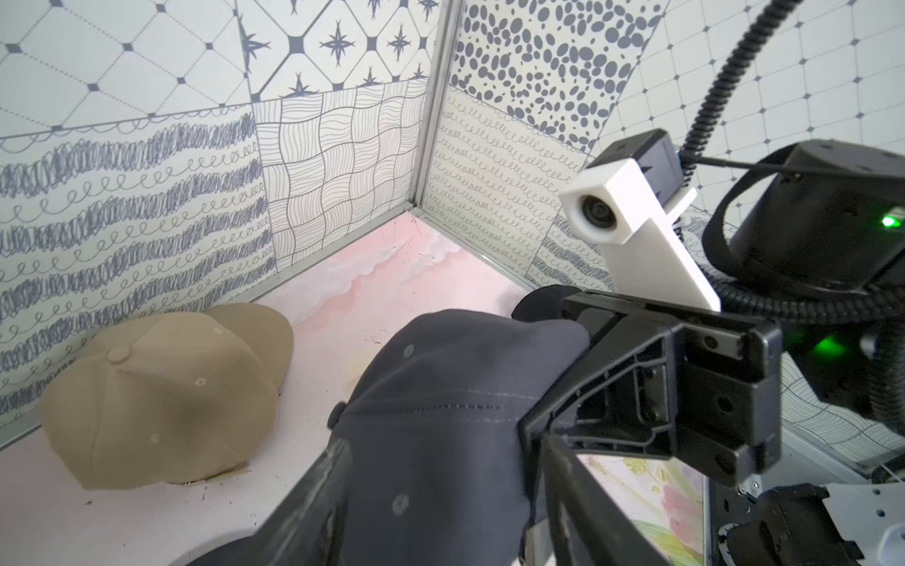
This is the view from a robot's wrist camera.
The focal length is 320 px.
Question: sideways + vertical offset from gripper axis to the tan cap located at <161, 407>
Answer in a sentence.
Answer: Move 26.5 centimetres left and 14.9 centimetres down.

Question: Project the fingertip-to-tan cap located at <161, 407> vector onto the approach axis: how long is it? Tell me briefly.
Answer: About 15.0 centimetres along the axis.

